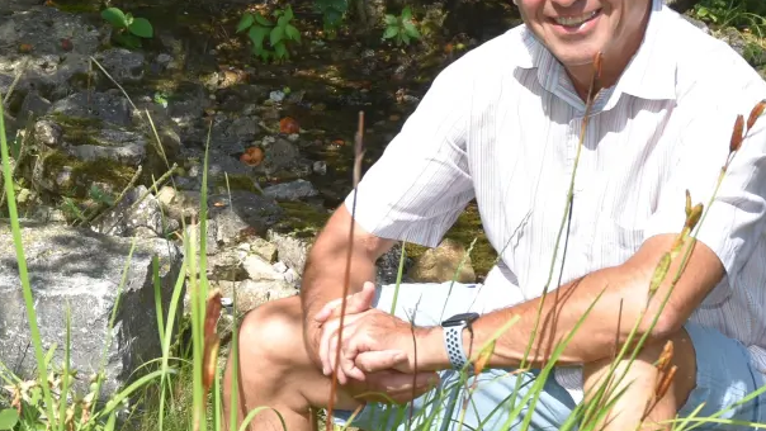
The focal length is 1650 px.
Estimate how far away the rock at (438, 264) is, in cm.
629.3
